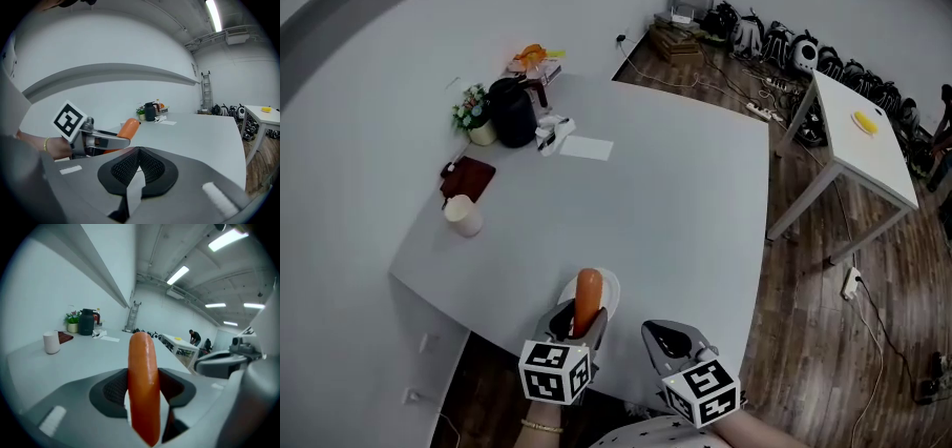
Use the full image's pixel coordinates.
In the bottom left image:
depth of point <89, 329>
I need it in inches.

about 18.2 in

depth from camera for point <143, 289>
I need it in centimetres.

about 321.4 cm

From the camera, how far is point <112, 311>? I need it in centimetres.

about 143.5 cm

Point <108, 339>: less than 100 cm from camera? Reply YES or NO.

YES

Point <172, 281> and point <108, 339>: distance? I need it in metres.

about 2.950 m

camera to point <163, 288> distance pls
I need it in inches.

about 127.9 in

